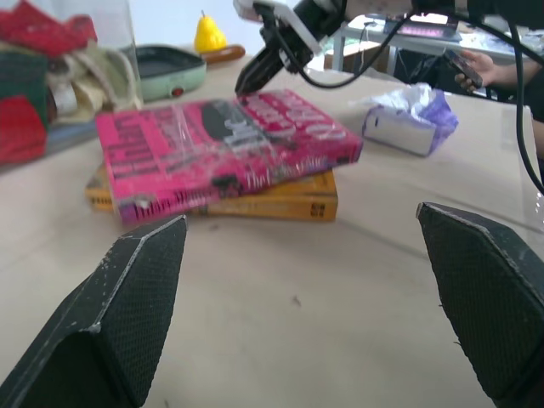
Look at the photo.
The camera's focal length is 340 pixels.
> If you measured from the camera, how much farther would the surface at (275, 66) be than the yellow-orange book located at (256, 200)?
8.7 cm.
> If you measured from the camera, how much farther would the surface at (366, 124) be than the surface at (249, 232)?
15.2 cm.
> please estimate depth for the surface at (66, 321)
5.6 cm.
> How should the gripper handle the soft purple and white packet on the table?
Grip it gently without squeezing hard.
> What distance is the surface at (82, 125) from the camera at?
40.7 cm.
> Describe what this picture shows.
A robot arm touches a pink book resting on a yellow-orange one on a pale table, with a purple and white packet, a green pan and a yellow pear-shaped object nearby, and dark gripper fingers in the foreground.
